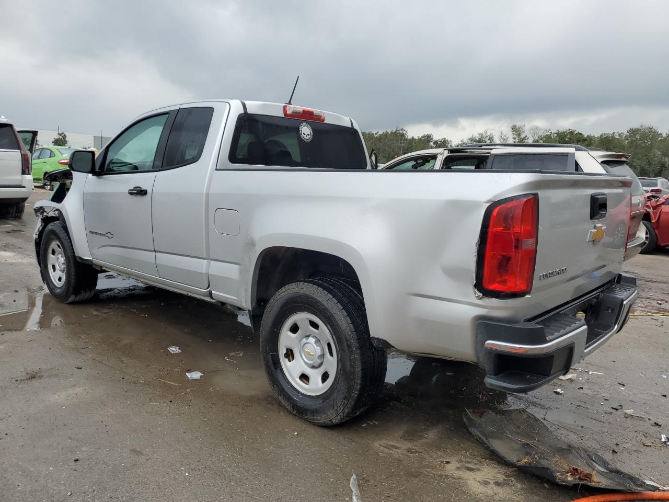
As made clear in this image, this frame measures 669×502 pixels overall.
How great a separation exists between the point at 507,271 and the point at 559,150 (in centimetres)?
548

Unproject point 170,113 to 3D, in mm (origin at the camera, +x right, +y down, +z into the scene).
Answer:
(-1356, -1140, 4293)

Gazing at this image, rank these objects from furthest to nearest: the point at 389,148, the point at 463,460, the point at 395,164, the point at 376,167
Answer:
the point at 389,148 → the point at 395,164 → the point at 376,167 → the point at 463,460

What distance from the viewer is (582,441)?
3133 millimetres

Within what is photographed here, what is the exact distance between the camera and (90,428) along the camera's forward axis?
3.02m

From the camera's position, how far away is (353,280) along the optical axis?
3105mm

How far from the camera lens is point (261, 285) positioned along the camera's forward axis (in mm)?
3463

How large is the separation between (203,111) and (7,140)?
339 inches

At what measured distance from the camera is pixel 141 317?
17.0ft

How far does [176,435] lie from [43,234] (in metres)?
3.71

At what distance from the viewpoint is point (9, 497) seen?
238 cm

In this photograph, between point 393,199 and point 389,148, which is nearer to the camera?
point 393,199

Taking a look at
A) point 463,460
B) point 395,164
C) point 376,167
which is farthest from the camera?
point 395,164

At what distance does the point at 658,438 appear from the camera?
10.5ft

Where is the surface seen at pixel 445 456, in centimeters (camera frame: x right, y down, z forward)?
(62, 114, 288)

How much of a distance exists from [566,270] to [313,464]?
5.48ft

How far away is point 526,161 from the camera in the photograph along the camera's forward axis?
24.9ft

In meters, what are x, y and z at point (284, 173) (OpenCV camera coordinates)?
(-0.31, -0.48, 3.19)

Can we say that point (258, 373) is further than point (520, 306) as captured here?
Yes

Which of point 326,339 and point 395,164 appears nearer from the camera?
point 326,339

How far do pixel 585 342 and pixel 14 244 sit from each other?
9.26 m

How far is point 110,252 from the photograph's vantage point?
4734 mm

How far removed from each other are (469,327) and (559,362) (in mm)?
463
